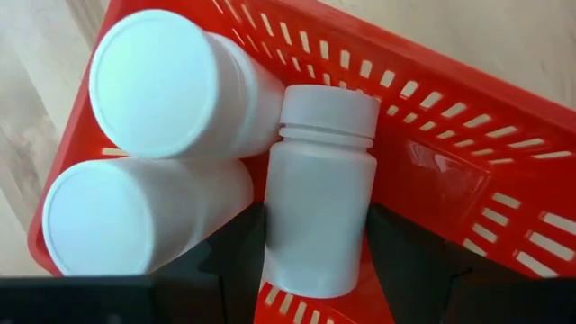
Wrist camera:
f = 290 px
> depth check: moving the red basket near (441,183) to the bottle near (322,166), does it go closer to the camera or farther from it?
closer
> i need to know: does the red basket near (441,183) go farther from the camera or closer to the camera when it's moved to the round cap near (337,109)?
closer
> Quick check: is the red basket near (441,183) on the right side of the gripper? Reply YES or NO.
YES
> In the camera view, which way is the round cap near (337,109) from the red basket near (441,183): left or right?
left
